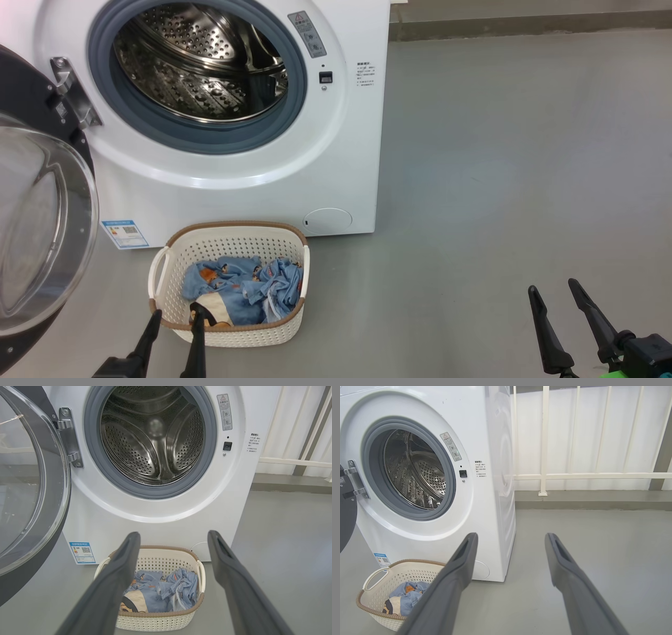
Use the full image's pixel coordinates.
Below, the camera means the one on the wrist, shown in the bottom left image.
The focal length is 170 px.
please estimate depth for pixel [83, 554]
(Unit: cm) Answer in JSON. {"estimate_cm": 61.2}
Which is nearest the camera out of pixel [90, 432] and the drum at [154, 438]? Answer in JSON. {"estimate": "pixel [90, 432]"}
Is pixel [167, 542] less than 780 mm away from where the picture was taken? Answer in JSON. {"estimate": true}
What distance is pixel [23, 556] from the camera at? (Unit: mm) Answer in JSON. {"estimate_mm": 237}
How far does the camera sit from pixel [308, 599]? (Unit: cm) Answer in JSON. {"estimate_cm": 55.1}
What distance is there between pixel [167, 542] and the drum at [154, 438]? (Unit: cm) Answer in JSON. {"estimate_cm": 45.0}
